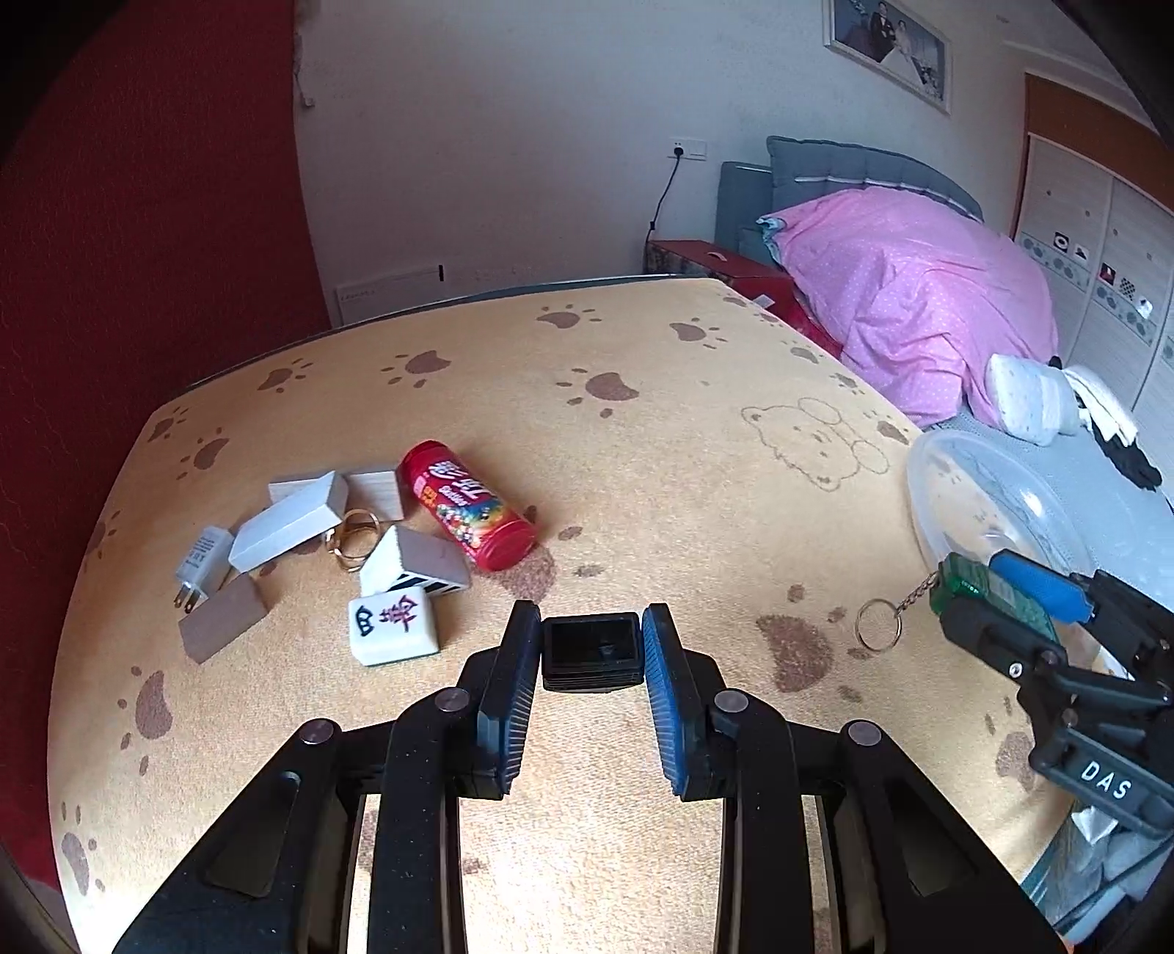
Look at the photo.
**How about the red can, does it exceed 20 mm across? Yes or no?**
Yes

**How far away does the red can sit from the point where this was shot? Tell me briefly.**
Seen from the camera, the red can lies at a depth of 210 mm.

